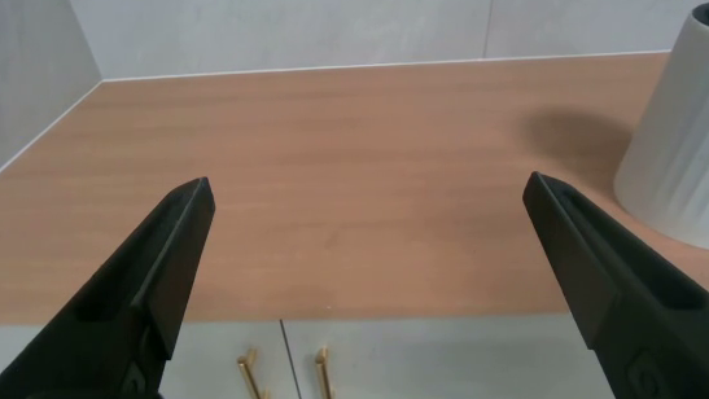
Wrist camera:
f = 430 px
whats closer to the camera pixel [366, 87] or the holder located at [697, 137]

the holder located at [697, 137]

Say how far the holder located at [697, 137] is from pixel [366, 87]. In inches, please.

about 20 inches

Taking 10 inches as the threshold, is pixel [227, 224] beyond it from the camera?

yes

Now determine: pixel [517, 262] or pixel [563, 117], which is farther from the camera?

pixel [563, 117]

